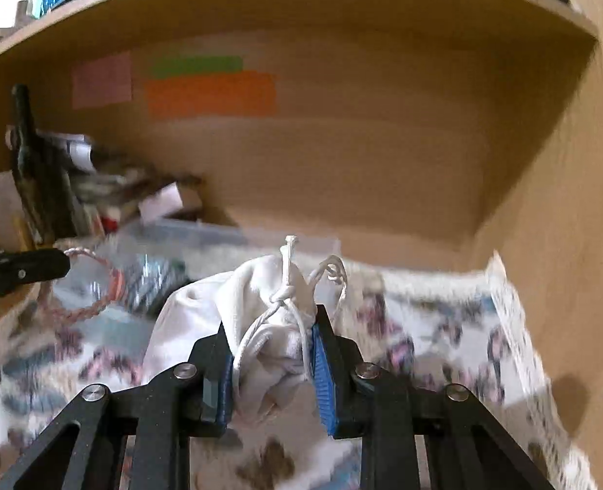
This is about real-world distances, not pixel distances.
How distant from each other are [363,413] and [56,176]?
43.9cm

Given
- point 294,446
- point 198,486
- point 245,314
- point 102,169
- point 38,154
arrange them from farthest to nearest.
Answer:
point 102,169 → point 38,154 → point 294,446 → point 198,486 → point 245,314

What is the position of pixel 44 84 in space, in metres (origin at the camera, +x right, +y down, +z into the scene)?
(-0.493, -0.319, 0.359)

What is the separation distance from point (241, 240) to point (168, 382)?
26.9 cm

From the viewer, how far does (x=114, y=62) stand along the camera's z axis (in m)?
0.355

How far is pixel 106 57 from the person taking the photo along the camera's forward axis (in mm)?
350

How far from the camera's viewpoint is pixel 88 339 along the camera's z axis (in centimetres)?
24.9

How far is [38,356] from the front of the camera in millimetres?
209

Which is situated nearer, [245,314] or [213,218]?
[245,314]

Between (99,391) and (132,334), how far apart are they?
20.3cm

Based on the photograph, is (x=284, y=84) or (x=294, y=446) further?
(x=284, y=84)

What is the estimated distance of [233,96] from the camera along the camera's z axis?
379 mm

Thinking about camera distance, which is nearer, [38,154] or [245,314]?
[245,314]

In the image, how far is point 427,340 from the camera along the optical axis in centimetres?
27.6

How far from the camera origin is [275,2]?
0.222 m

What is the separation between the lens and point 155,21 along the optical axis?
0.240 meters

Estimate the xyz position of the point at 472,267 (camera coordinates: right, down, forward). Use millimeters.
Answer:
(263, 35, 409)

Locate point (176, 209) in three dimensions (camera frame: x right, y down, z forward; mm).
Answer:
(-172, -49, 388)

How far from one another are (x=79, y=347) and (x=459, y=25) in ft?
1.741

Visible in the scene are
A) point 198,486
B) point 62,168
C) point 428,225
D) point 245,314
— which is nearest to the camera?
point 245,314

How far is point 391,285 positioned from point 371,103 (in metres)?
0.238

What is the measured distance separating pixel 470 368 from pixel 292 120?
37.1 centimetres

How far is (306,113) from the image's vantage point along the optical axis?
383 millimetres
